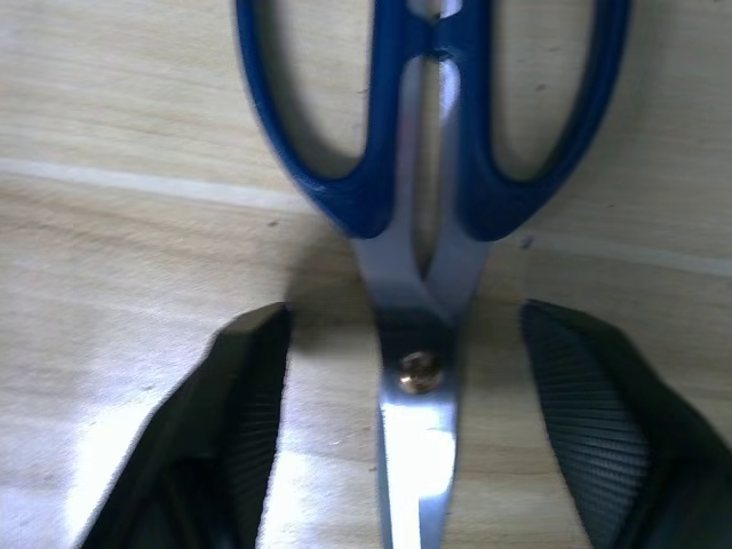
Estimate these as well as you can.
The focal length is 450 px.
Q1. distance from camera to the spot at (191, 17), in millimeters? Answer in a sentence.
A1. The spot at (191, 17) is at a depth of 99 millimetres.

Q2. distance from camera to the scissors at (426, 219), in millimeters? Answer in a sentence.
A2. The scissors at (426, 219) are at a depth of 100 millimetres.

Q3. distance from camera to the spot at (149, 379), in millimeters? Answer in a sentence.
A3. The spot at (149, 379) is at a depth of 105 millimetres.

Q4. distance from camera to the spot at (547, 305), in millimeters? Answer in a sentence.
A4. The spot at (547, 305) is at a depth of 98 millimetres.

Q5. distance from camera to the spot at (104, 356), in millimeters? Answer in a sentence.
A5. The spot at (104, 356) is at a depth of 104 millimetres.

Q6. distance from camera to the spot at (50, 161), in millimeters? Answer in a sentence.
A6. The spot at (50, 161) is at a depth of 101 millimetres.

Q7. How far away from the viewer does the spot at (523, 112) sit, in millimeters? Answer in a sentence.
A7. By my estimate, the spot at (523, 112) is 102 millimetres from the camera.

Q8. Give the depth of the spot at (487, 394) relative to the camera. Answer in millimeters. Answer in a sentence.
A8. The spot at (487, 394) sits 105 millimetres from the camera.

